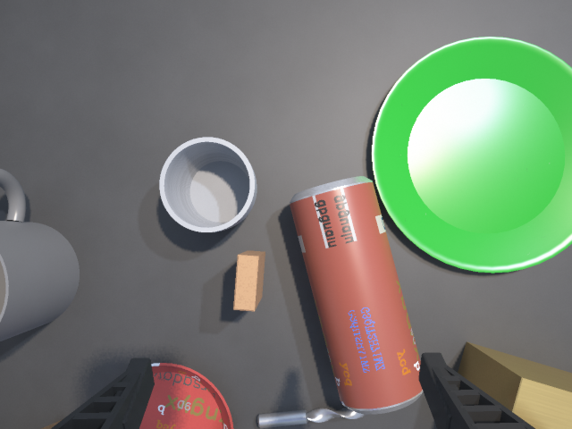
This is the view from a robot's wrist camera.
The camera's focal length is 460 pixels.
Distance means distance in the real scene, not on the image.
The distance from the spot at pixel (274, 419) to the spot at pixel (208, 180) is 16.4 cm.
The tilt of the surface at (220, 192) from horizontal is 0°.
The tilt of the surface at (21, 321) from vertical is 1°.
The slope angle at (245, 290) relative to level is 0°.
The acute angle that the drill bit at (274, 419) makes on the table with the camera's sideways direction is 6°.
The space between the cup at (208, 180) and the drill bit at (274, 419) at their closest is 12.5 cm.
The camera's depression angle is 88°.
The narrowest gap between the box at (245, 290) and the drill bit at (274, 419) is 7.6 cm.
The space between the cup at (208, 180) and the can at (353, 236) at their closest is 2.1 cm.
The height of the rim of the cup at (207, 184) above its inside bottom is 4.7 cm.
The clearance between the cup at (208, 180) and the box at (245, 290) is 1.6 cm.
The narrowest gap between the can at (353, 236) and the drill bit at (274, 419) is 1.0 cm.
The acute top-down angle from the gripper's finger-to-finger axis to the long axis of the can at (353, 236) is 77°.
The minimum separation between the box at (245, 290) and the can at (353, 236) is 2.4 cm.
